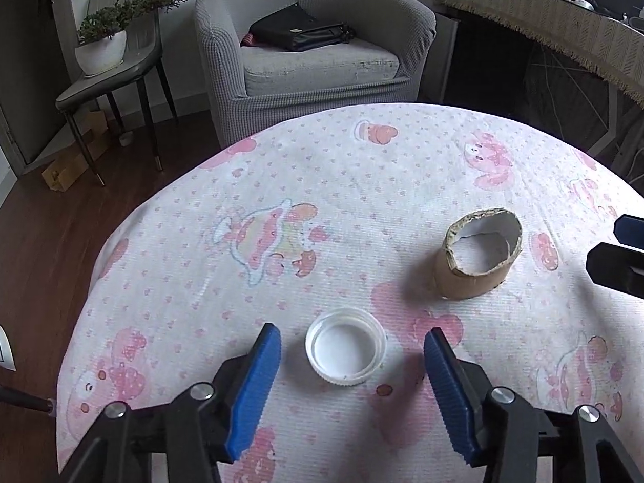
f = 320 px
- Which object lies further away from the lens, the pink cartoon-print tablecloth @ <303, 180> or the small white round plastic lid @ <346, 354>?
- The pink cartoon-print tablecloth
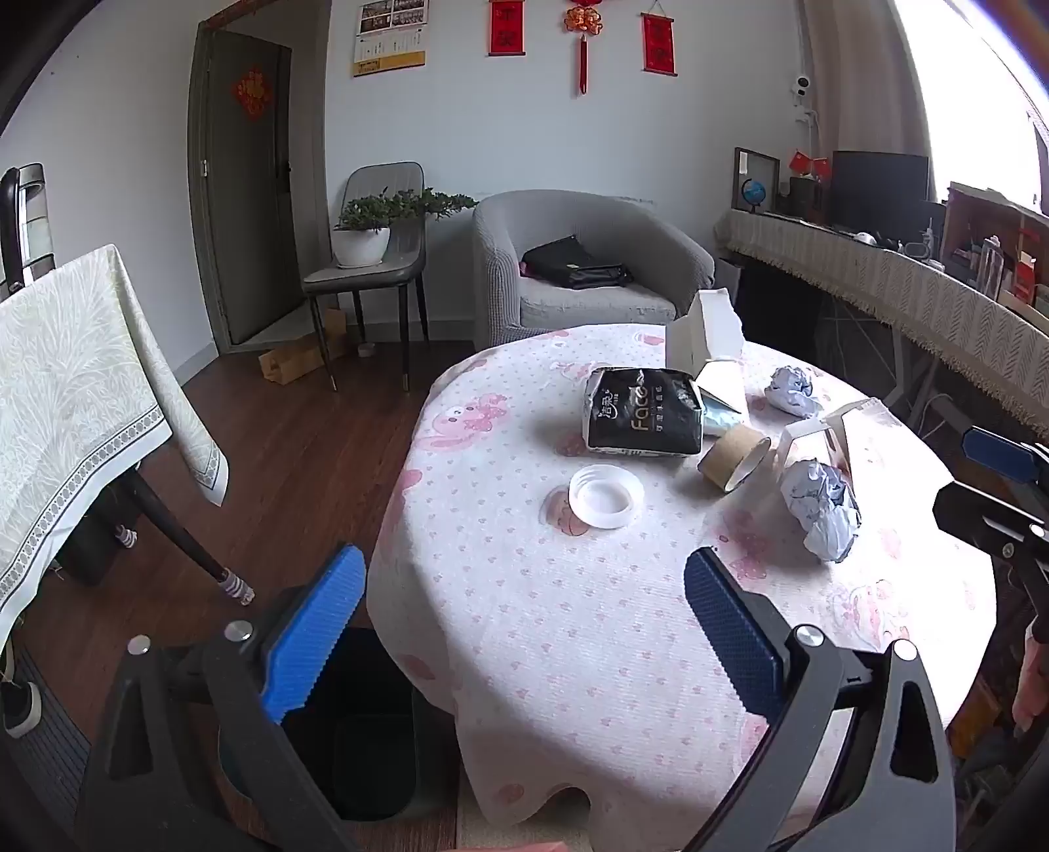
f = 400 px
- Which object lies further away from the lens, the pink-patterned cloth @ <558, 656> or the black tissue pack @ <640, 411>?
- The black tissue pack
